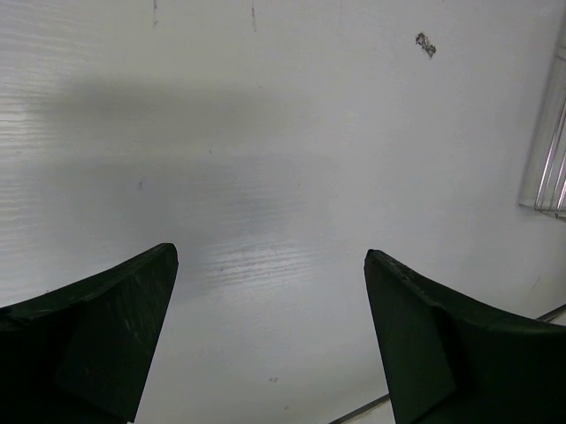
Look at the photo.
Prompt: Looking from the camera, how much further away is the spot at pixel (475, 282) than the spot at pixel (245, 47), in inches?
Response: approximately 8.8 in

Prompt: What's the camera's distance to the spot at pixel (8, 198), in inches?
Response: approximately 7.3 in

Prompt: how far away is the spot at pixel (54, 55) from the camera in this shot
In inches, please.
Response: approximately 7.2 in

